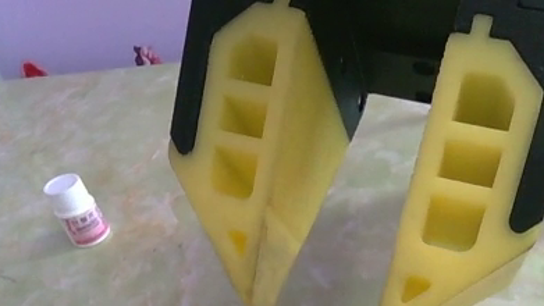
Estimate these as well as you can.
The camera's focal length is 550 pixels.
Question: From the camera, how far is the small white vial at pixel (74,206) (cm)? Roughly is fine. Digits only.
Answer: 39

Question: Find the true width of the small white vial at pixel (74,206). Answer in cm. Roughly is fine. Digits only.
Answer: 3

